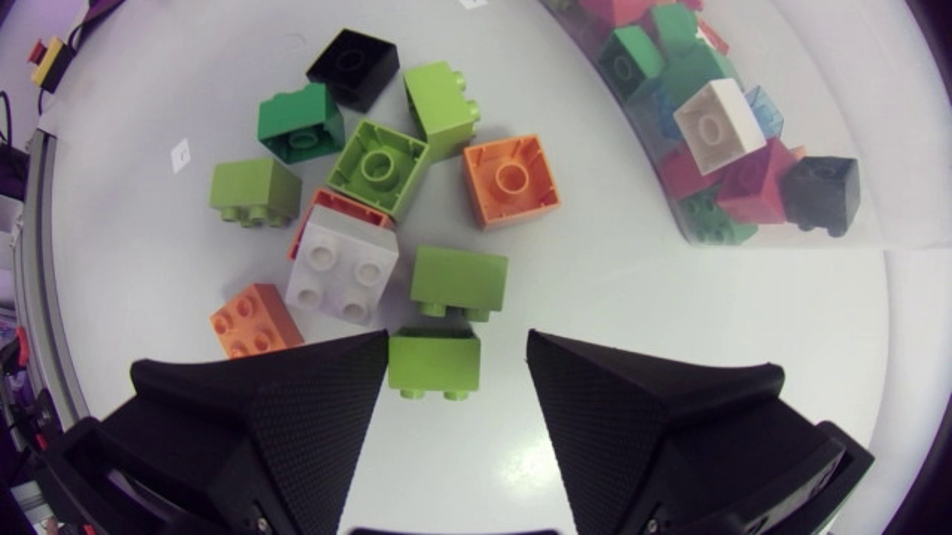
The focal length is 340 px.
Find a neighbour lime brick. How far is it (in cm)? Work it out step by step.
Position in the image: (457, 283)
Opposite edges: (413, 275), (504, 287)
Apparent span = sqrt((504 - 413)^2 + (287 - 275)^2) = 92 px
Real span ≈ 3.1 cm
Distance = focal length * real span / apparent span = 340 * 3.1 / 92 = 11.5 cm
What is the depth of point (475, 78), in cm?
15.7
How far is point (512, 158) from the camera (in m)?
0.14
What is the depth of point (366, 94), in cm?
13.6
